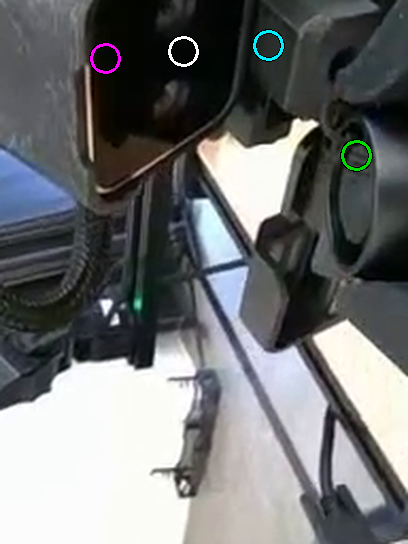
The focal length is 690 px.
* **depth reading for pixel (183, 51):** 12 centimetres
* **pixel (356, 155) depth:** 10 centimetres
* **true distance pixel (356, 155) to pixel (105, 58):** 4 centimetres
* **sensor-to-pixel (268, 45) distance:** 13 centimetres
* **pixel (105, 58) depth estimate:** 11 centimetres
